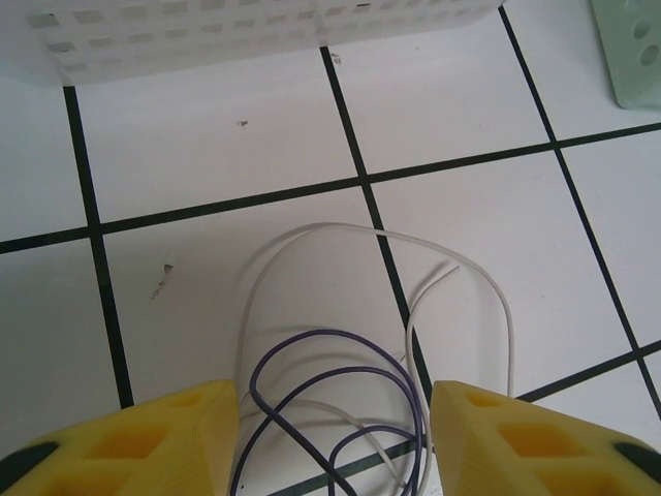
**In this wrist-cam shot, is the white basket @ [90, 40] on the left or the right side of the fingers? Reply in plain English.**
Aligning the TCP with the white basket @ [90, 40] requires a shift to the left.

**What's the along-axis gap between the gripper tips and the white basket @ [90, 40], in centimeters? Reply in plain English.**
Along the tool axis, the white basket @ [90, 40] sits beyond the tool tip by 6.2 cm.

